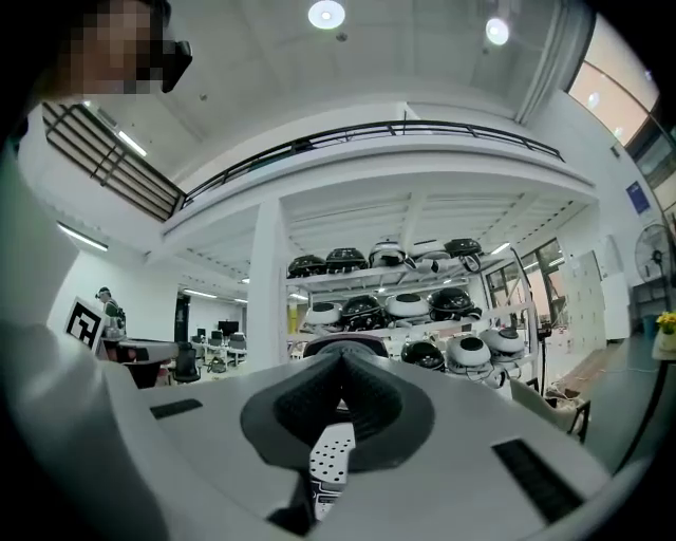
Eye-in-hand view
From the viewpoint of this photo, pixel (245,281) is 3.25 metres away.
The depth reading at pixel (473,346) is 0.94 metres.
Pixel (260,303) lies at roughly 1.09 metres from the camera.
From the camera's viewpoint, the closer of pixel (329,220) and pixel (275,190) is pixel (275,190).
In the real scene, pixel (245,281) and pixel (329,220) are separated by 2.41 metres, point to point.
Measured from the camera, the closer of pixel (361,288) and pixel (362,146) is pixel (362,146).
